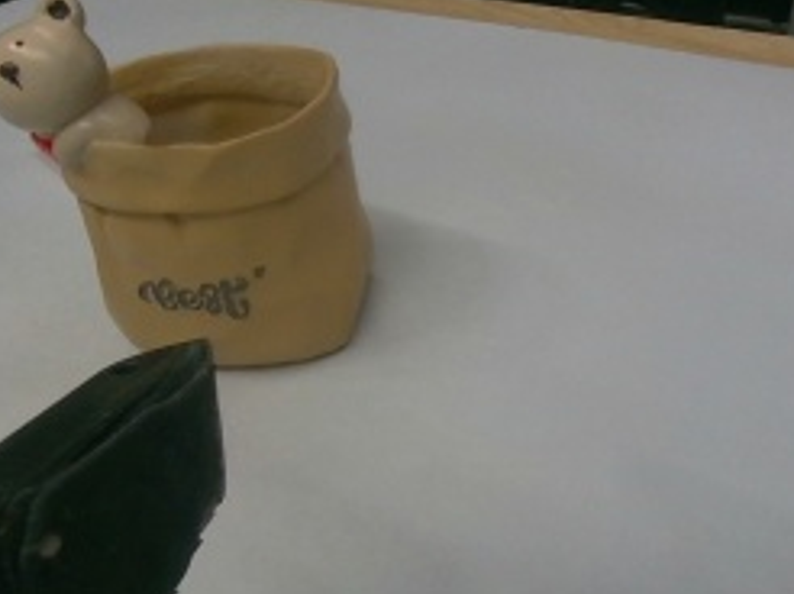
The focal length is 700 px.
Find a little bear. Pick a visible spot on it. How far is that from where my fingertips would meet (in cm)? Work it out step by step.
Where the fingertips would meet: pixel (545, 369), depth ≈ 11.2 cm
Little bear: pixel (33, 75), depth ≈ 15.8 cm
Forward = object depth - fingertip depth = 15.8 - 11.2 = 4.6 cm
Right of the fingertips ≈ -11.3 cm
Down from the fingertips ≈ -6.4 cm
Straight-line distance = √(forward² + right² + down²) = √(4.6² + (-11.3)² + (-6.4)²) = 13.8 cm
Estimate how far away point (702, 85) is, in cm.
35.0
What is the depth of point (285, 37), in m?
0.44
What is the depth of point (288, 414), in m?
0.20
